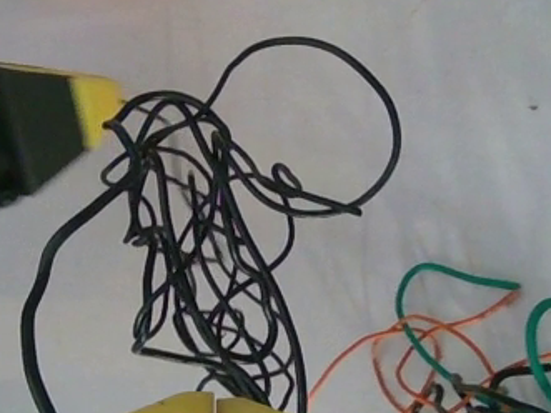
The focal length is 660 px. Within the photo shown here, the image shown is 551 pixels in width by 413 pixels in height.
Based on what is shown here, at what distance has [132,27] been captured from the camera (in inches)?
16.88

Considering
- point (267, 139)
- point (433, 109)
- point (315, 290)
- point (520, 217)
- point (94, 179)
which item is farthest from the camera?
point (94, 179)

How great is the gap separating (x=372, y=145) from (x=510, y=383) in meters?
0.117

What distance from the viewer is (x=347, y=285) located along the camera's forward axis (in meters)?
0.309

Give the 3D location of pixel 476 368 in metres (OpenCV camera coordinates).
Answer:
(0.079, 0.064, 0.269)

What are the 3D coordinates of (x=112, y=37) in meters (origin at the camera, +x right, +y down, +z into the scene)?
(-0.113, -0.117, 0.441)

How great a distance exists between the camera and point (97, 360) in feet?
1.326

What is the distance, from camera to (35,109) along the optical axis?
279 mm

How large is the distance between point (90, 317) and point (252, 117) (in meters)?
0.170

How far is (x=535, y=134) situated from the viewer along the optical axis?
0.883 ft

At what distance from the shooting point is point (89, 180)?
43.5 cm

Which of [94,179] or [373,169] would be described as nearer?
[373,169]

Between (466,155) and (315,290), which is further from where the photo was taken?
(315,290)

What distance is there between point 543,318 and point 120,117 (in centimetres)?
21.1

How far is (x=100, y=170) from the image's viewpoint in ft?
1.408

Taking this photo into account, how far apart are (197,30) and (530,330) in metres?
0.250

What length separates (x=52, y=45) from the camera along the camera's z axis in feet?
1.589

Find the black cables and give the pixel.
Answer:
(202, 233)
